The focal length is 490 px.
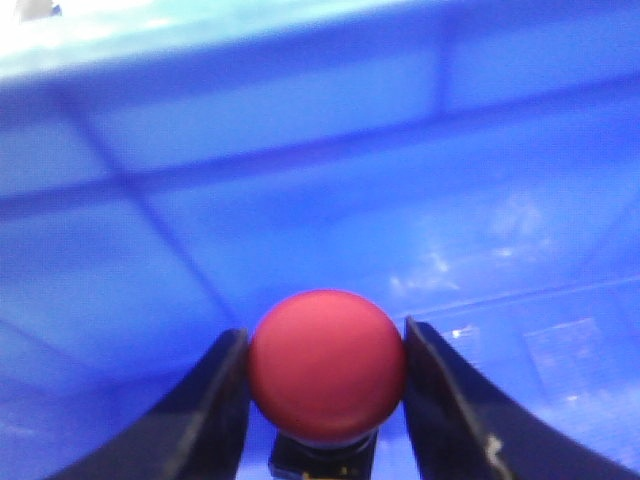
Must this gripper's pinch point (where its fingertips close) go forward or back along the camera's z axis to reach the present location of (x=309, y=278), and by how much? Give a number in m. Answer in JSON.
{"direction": "forward", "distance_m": 0.041}

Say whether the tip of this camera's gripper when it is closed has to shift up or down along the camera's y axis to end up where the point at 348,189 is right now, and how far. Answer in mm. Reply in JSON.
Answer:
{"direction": "up", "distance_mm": 42}

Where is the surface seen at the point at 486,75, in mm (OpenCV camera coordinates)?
(33, -31, 100)

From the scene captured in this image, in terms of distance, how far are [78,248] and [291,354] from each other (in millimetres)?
64

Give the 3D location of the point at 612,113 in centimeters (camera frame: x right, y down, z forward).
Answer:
(6.7, -2.7, 11.5)

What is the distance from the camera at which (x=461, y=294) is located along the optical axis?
0.195 m

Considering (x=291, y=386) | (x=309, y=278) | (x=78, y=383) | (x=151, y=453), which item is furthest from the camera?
(x=78, y=383)

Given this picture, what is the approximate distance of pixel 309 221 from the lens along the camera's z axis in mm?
132

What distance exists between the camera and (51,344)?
166 mm

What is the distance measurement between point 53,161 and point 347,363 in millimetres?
72

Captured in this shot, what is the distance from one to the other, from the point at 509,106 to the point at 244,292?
0.096 metres

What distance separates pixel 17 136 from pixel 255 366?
6.4 cm

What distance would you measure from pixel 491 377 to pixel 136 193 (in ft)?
0.531

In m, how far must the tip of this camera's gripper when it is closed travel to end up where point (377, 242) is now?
0.044

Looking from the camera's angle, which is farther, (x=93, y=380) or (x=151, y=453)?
(x=93, y=380)

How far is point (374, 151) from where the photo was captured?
0.372ft

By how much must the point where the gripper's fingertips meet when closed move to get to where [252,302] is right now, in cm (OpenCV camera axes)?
(-2.5, -0.7, 4.9)

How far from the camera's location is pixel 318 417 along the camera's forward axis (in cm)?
9.4

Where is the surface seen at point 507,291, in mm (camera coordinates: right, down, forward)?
(74, 25, 199)

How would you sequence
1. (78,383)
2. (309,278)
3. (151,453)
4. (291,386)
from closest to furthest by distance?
(151,453) < (291,386) < (309,278) < (78,383)

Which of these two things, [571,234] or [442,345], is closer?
[442,345]

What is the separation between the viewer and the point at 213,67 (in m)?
0.090

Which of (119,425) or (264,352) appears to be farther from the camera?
(119,425)

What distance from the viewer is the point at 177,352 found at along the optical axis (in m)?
0.190

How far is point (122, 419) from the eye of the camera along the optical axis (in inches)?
8.28

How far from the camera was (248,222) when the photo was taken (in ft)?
0.419
